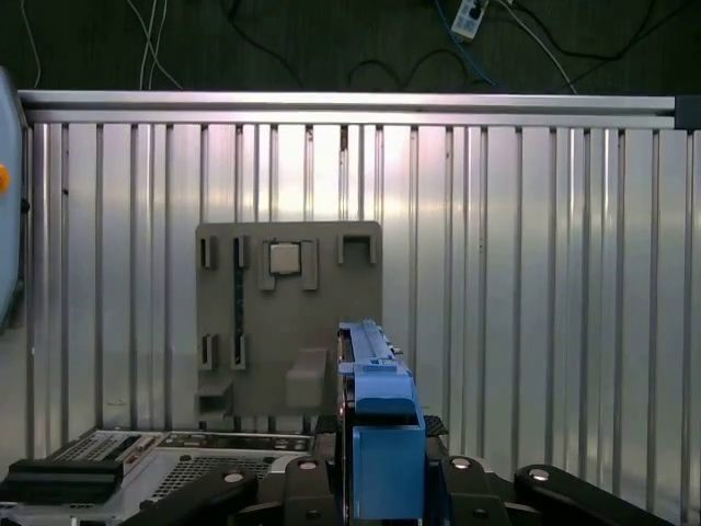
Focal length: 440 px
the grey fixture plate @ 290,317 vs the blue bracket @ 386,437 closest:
The blue bracket.
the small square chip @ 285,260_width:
32mm.
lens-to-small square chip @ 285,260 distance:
480mm.
